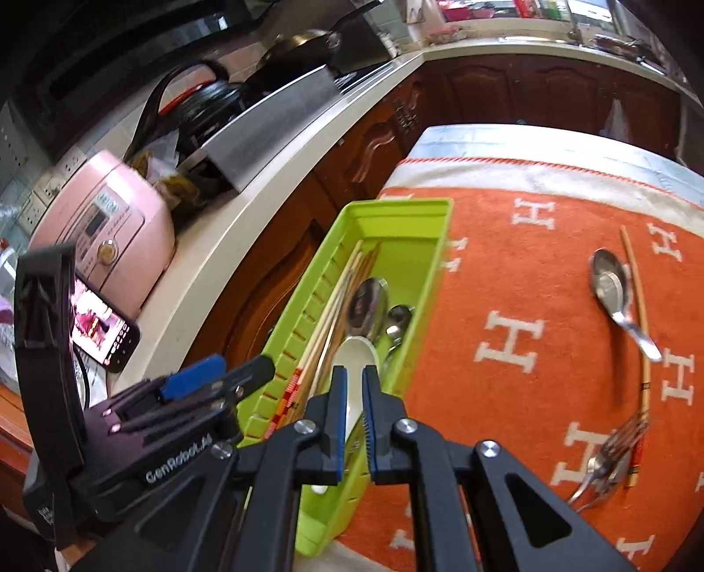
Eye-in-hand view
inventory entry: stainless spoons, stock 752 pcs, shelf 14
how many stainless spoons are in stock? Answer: there are 752 pcs in stock.
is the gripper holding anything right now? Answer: it doesn't look like it's gripping anything, its jaws are open over the utensil tray with a white spoon just beyond them.
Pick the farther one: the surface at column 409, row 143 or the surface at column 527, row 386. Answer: the surface at column 409, row 143
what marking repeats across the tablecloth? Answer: it has a repeating white letter h on it.
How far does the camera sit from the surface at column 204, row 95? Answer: 0.339m
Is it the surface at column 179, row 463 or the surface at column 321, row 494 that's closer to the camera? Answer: the surface at column 179, row 463
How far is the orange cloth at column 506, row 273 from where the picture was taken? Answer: 0.207m
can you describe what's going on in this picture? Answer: a two-jawed gripper is reaching over a green tray of spoons and chopsticks in a kitchen, with more utensils lying on a patterned cloth beside it and a pink appliance on the counter.
